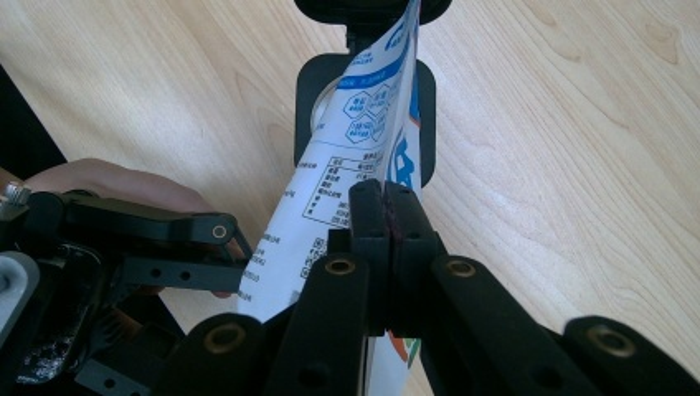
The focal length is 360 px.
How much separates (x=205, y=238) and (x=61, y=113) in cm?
22.0

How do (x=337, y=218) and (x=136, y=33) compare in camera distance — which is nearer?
(x=337, y=218)

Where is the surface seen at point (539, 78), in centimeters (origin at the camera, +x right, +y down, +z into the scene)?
(14.5, -9.2, 27.2)

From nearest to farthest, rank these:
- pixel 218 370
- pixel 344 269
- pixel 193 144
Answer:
1. pixel 218 370
2. pixel 344 269
3. pixel 193 144

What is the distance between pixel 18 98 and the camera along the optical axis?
266 mm

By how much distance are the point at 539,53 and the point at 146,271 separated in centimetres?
29.5

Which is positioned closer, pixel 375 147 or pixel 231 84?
pixel 375 147

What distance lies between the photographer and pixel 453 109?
0.884 feet

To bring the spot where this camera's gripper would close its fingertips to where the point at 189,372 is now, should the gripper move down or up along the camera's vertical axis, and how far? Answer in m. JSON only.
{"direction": "down", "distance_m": 0.016}

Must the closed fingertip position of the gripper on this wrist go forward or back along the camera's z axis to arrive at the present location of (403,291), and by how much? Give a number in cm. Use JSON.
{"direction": "back", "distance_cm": 3.0}

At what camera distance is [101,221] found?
12.2cm

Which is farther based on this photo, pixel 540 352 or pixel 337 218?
pixel 337 218

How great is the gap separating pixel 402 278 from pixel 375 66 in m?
0.094

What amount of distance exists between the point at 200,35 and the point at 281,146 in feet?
0.338

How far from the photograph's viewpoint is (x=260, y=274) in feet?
0.423

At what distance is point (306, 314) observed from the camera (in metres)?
0.060

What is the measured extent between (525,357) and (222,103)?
0.860ft

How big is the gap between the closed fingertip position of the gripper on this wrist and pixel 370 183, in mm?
13

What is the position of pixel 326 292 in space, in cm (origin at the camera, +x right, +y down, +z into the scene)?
(-0.4, 1.7, 6.5)

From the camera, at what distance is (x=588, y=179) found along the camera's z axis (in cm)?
27.1

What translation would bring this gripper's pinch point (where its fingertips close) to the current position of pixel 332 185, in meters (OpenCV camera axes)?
(-0.015, -0.013, 0.022)

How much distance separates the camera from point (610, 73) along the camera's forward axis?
27.3cm

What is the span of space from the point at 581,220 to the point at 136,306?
0.331m

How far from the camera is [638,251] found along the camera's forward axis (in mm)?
271

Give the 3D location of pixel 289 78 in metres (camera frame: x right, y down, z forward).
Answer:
(-0.044, -0.090, 0.267)

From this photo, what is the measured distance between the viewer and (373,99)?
14.0 cm

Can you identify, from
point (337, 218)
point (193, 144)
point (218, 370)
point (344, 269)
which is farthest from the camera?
point (193, 144)
